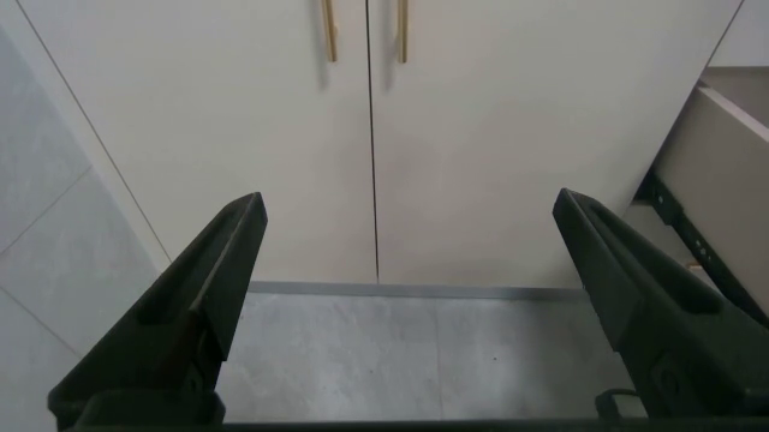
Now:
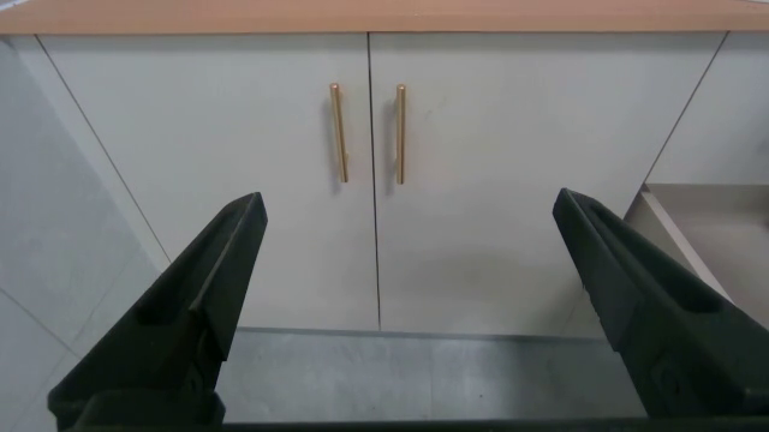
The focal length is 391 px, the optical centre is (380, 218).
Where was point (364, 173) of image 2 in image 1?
[357, 55]
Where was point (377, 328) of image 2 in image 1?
[375, 281]
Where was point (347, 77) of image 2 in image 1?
out of view
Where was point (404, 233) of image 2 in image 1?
[406, 145]
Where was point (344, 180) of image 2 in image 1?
[332, 59]
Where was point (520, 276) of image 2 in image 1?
[543, 206]
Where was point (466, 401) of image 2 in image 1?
[478, 364]
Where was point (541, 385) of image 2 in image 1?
[562, 347]
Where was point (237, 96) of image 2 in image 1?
out of view
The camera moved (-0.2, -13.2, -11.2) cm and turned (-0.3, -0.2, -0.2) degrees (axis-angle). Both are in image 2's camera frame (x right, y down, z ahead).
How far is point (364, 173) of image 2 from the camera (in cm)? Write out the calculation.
Same point in image 1: (357, 55)
Lens distortion: small
Without the rotation = (357, 55) rotated by (0.3, 0.2, 0.2) degrees = (359, 53)
Parallax in y = 53 − 173 = -120 px
Pixels from centre = 53 − 218 = -165 px
Depth = (focal length × move down − pixels from centre × move ahead) ÷ parallax = (391 × (-13.2) − (-165) × (-11.2)) ÷ (-120) = (-5161.2 − 1848) ÷ (-120) = -7009.2 ÷ (-120) = 58.4 cm
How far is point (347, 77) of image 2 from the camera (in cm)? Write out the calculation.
Same point in image 1: out of view, so can't triangulate
Depth by eye ≈ 47.5 cm
